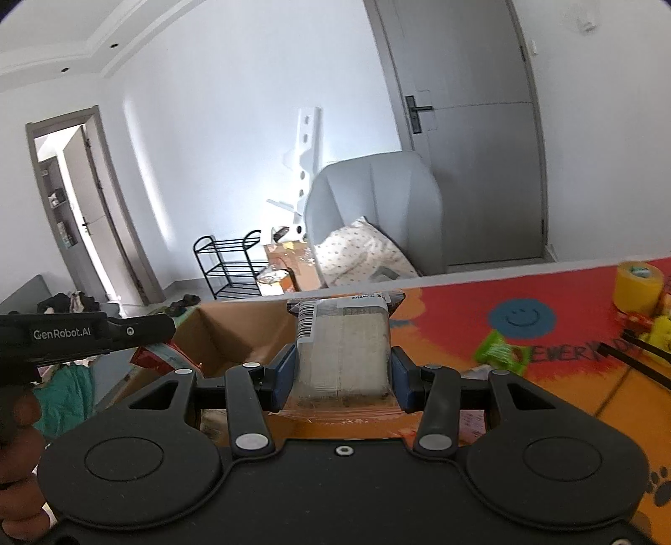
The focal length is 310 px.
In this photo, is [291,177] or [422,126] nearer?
[422,126]

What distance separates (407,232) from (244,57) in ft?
5.59

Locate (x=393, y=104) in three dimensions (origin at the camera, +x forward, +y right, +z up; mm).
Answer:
(1601, 276, 996)

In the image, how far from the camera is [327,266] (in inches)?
38.76

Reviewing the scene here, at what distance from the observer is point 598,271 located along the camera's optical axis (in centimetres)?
39.3

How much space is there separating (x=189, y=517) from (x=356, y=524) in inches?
1.04

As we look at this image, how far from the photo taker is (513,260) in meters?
1.85

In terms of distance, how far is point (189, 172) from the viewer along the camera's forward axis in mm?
2156

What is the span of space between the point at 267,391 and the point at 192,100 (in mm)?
2479

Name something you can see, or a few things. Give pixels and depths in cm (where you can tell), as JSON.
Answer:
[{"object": "green snack packet", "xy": [499, 350], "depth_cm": 29.6}, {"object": "yellow tape roll", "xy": [638, 285]}, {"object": "colourful mat", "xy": [545, 294], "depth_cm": 38.9}, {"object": "barcode label", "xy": [305, 321], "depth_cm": 14.7}, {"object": "box", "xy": [235, 331], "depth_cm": 38.4}]

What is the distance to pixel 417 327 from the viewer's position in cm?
40.9

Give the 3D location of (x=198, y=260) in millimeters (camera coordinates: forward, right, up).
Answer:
(2278, -1150, 131)

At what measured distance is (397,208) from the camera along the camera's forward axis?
3.333 feet

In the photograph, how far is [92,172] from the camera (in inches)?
82.27

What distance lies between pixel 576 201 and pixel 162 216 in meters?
3.04

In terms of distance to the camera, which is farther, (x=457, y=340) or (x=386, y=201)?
(x=386, y=201)

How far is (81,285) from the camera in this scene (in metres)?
2.78
